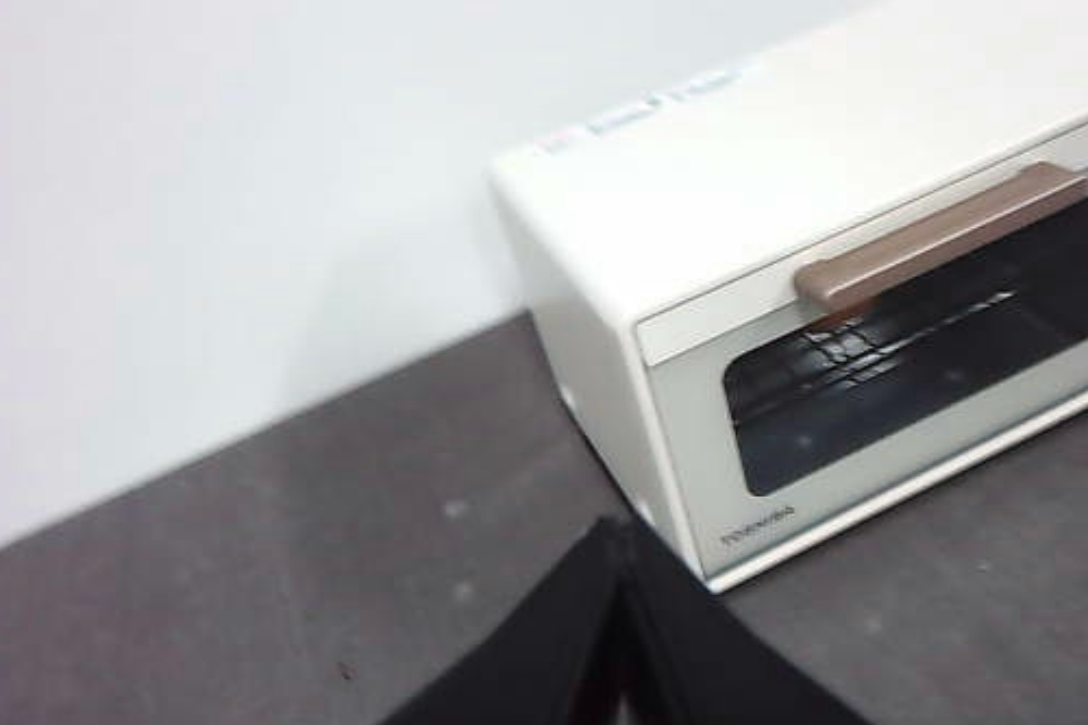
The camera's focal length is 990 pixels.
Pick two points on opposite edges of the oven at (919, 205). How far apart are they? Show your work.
Real span: about 26.3 cm
Opposite edges: (834, 24), (1028, 436)
Span in pixels = sqrt((1028 - 834)^2 + (436 - 24)^2) = 455 px
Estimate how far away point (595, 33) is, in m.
0.739
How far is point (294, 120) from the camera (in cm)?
68.2
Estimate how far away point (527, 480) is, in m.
0.649
